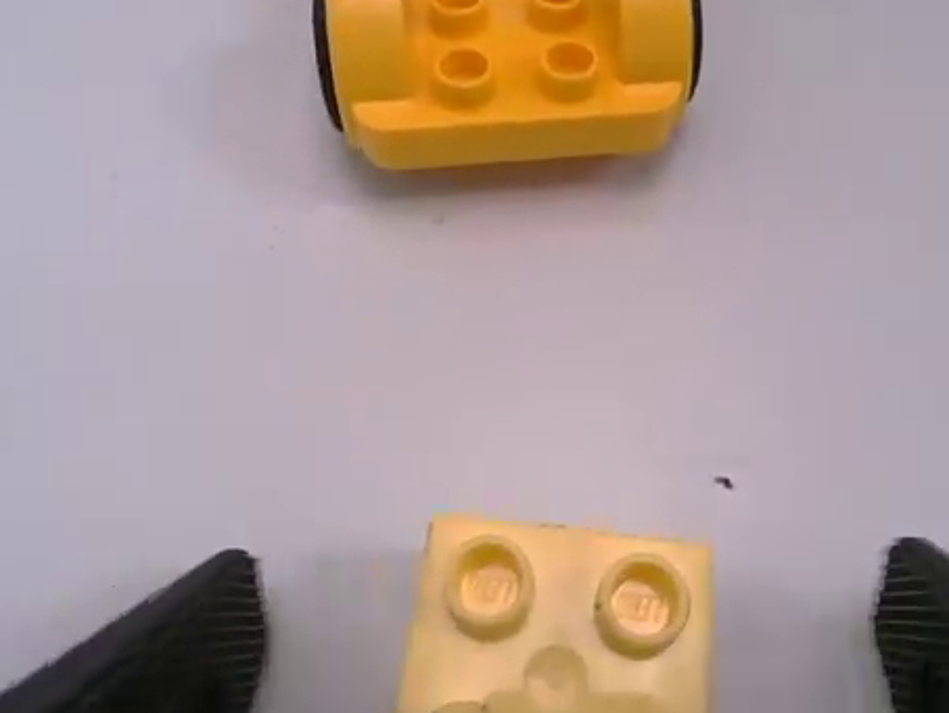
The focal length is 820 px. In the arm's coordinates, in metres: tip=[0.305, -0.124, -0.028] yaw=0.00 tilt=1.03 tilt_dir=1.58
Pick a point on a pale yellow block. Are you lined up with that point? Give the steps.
Pale yellow block: at (554, 686)
Where the gripper would land if lowered straight down: (571, 590)
Offset right in the image ≈ -0.001 m
Offset up in the image ≈ -0.012 m
Image right, in the arm's axes = (cos(yaw), sin(yaw)) = (cos(0.00), sin(0.00)) = (1.000, 0.000)
Image up, in the arm's axes = (-sin(yaw), cos(yaw)) = (0.000, 1.000)
Move = offset right · image right + offset up · image up = -0.001 · (1.000, 0.000) + (-0.012) · (0.000, 1.000) = (-0.001, -0.012) m
New position = tip + move = (0.305, -0.124) + (-0.001, -0.012) = (0.304, -0.136) m
Length of the move = √((-0.001)² + (-0.012)²) = 0.012 m
Lined up (within 0.02 m)? 0.012 < 0.02, so yes
